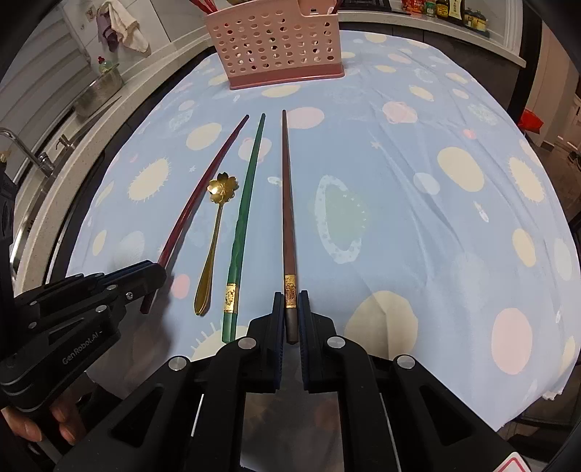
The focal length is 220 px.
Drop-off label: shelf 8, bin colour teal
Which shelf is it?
Shelf 8

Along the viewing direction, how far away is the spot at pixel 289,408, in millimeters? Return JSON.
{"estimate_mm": 105}

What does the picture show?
A black gripper is over a table with a pale blue dotted cloth, where chopsticks, a gold spoon and a pink holder with holes are set out.

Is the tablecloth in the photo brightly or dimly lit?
Brightly

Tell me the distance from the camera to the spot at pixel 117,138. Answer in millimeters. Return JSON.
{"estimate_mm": 333}

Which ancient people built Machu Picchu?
The Inca

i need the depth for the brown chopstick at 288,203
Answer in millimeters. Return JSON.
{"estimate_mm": 167}

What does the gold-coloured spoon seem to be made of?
It seems to be made of metal.

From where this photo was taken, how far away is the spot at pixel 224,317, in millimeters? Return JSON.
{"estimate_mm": 137}

